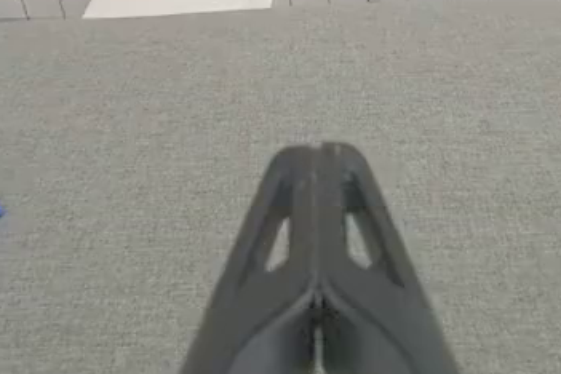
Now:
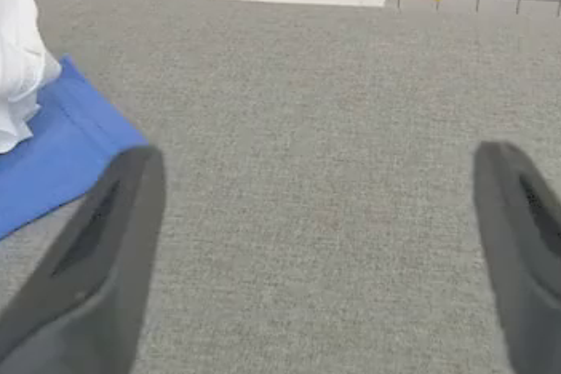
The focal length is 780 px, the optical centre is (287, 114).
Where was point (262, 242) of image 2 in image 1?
[116, 295]
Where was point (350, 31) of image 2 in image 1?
[212, 42]
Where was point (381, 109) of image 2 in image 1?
[240, 128]
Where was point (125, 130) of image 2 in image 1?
out of view
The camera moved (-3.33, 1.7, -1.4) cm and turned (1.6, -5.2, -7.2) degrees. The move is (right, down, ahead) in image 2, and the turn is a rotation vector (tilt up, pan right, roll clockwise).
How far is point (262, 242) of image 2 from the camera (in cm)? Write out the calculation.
In image 1: (116, 295)
Lens distortion: small
Corrected for the turn = (116, 295) rotated by (-1.6, 5.2, 7.2) degrees = (166, 297)
Disparity in x = 166 - 262 = -96 px
Pixels from centre = 166 - 287 = -121 px
Depth = (focal length * move right - pixels from centre * move ahead) / disparity = (780 * (-3.33) - (-121) * (-1.4)) / (-96) = (-2597.4 - 169.4) / (-96) = -2766.8 / (-96) = 28.8 cm
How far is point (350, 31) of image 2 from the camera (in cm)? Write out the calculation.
In image 1: (212, 42)
Lens distortion: small
Corrected for the turn = (212, 42) rotated by (-1.6, 5.2, 7.2) degrees = (291, 60)
Disparity in x = 291 - 350 = -59 px
Pixels from centre = 291 - 287 = 4 px
Depth = (focal length * move right - pixels from centre * move ahead) / disparity = (780 * (-3.33) - 4 * (-1.4)) / (-59) = (-2597.4 - (-5.6)) / (-59) = -2591.8 / (-59) = 43.9 cm
